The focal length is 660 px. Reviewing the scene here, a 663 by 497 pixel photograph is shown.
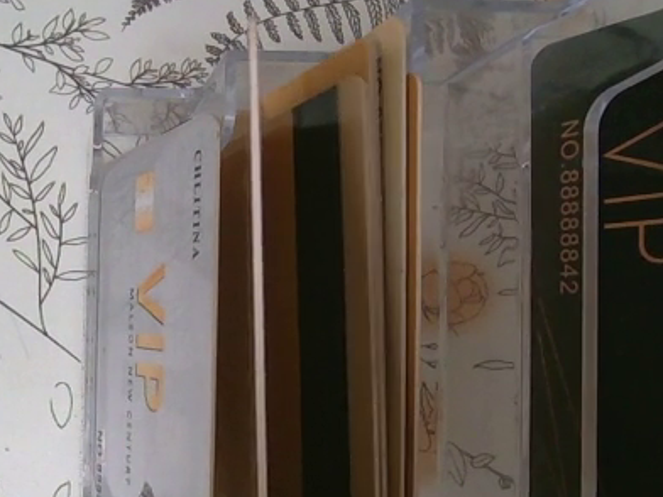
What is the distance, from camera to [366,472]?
0.095 metres

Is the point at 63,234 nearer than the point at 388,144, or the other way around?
the point at 388,144

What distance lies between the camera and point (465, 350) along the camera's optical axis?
0.564 feet

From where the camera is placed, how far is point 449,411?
0.169 metres

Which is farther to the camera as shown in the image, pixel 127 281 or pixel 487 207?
pixel 487 207

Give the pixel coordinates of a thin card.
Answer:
[254, 237]

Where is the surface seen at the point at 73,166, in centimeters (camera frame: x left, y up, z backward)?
(6.2, 2.0, -15.5)

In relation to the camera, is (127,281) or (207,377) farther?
(127,281)

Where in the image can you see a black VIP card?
[653, 320]

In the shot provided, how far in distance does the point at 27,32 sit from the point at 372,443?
0.128 meters

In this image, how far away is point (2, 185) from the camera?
15.1cm

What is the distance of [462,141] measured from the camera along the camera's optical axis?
17.7 centimetres

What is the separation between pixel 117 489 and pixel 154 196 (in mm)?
59

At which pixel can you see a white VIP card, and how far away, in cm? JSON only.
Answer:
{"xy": [156, 354], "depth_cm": 11.4}

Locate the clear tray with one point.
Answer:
(469, 34)

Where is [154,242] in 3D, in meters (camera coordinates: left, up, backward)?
(0.032, 0.001, -0.119)

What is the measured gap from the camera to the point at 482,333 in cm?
17.3

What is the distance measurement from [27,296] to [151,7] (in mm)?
77

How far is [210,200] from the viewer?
102 mm

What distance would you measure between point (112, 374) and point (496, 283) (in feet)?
0.325

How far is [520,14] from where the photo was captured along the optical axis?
18.4 centimetres
